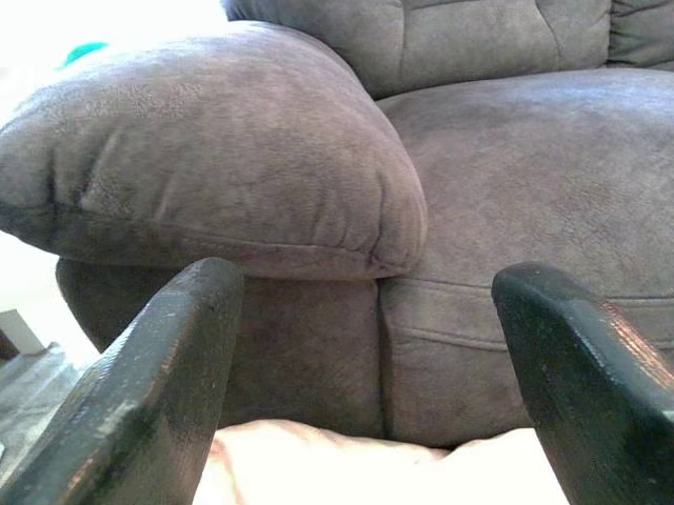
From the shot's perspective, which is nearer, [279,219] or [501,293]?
[501,293]

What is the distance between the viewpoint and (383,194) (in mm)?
245

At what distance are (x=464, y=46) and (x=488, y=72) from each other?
0.184 feet

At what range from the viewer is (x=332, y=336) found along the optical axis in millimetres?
326

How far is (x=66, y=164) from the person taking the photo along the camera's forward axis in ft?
0.678

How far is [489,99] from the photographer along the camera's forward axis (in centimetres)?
52.4

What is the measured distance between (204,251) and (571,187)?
29.1 cm

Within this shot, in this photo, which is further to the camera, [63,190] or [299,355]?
[299,355]

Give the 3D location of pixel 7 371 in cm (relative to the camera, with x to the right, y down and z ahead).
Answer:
(-68.2, 25.0, 87.4)

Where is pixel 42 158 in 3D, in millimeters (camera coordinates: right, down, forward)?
(-144, -45, 206)

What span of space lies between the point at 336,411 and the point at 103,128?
0.276m

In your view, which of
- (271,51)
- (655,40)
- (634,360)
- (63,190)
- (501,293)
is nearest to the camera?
(634,360)

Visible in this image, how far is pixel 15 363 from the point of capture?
892mm

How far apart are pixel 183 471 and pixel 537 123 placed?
0.459 meters

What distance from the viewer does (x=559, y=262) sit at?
1.012ft

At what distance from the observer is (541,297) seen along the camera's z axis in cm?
8.0

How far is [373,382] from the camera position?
1.122 ft

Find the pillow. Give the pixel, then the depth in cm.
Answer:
[369,469], 30.5 cm
